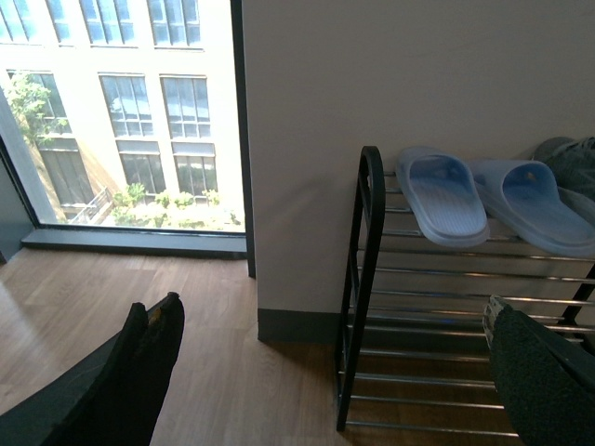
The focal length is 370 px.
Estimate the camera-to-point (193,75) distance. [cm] Point (193,75) appears at a camera distance of 93.7cm.
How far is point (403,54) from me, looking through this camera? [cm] The camera sees point (403,54) at a depth of 48.9cm.
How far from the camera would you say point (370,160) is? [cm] Seen from the camera, point (370,160) lies at a depth of 44.2cm.
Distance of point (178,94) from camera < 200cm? Yes.
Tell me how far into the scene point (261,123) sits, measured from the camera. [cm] From the lens, point (261,123) is about 55.5cm away.
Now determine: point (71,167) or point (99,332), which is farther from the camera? Comparing how far point (71,167) and point (99,332) are from the camera, the farther is point (71,167).
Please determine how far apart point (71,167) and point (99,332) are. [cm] The direct distance between point (71,167) and point (99,332) works out to 54.0cm.
